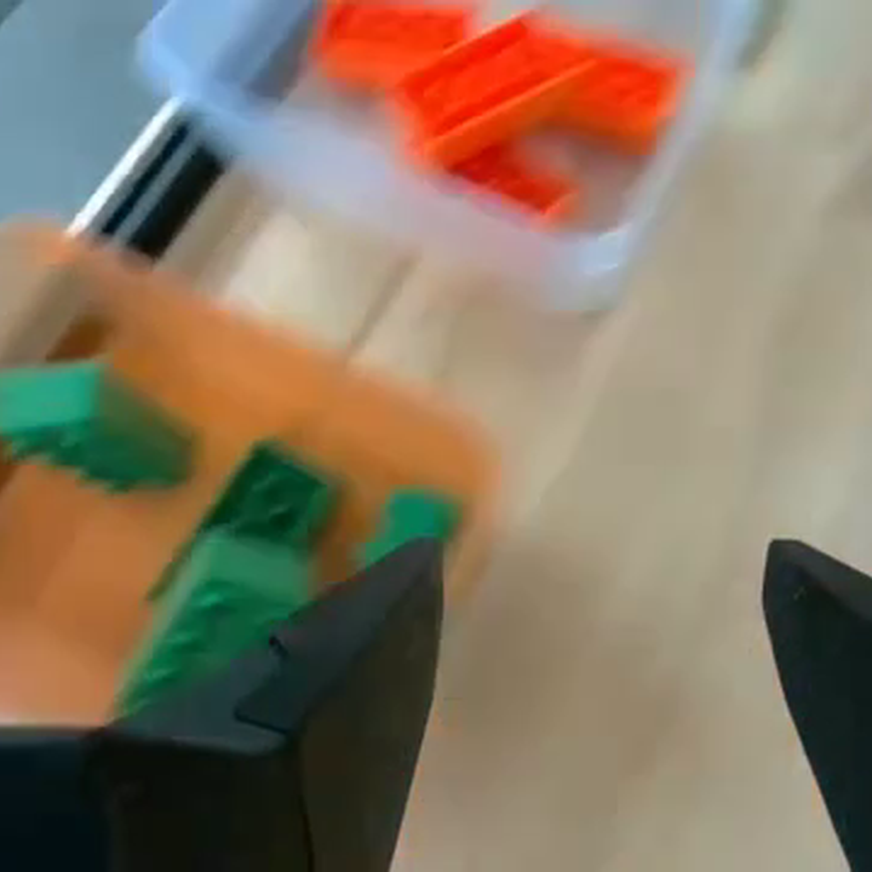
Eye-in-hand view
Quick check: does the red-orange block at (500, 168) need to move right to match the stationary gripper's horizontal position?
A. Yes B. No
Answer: A
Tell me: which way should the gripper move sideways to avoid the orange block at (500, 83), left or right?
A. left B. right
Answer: B
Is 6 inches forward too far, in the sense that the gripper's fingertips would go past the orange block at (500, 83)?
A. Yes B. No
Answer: B
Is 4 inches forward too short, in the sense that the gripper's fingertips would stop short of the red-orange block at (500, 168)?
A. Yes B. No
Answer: A
